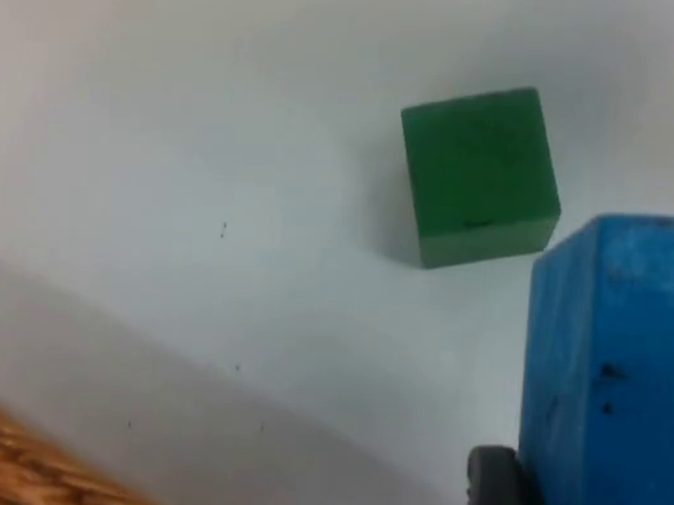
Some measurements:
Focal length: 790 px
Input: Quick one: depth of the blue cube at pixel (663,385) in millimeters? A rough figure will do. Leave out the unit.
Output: 81
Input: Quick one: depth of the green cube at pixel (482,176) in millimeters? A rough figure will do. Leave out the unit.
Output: 270
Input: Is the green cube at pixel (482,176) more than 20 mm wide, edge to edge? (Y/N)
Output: Y
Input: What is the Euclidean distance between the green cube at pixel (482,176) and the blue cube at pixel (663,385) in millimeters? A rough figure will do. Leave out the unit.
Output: 195
